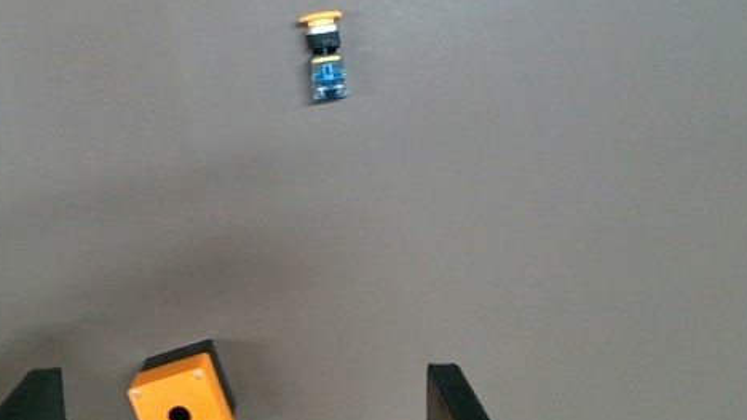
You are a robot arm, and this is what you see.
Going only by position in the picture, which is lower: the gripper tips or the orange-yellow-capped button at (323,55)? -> the gripper tips
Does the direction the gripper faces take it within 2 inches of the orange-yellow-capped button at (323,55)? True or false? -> false
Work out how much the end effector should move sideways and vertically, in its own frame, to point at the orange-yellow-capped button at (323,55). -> 1.9 inches right / 4.0 inches up
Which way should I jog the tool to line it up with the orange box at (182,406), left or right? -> left
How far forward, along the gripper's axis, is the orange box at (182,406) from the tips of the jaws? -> 14.6 inches
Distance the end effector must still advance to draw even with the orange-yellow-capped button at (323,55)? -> 15.6 inches
